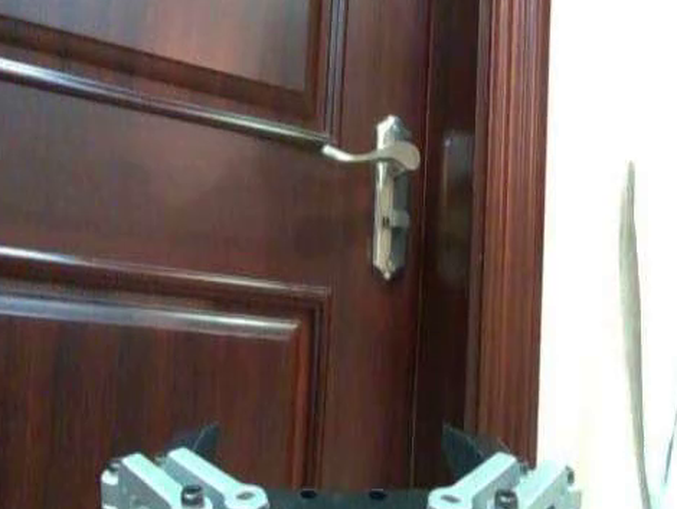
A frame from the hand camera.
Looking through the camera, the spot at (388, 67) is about 0.596 meters away.
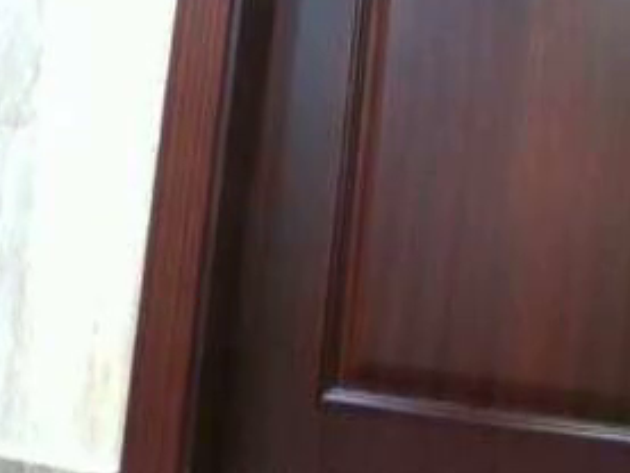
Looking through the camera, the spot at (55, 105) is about 0.967 meters away.
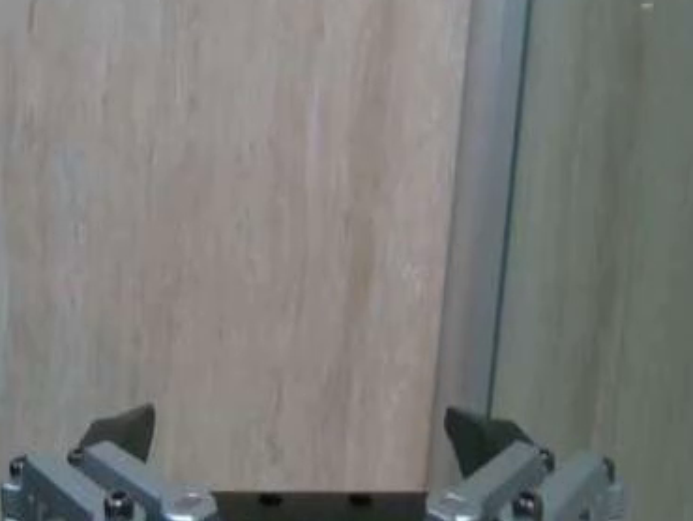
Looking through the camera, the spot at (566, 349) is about 0.538 meters away.
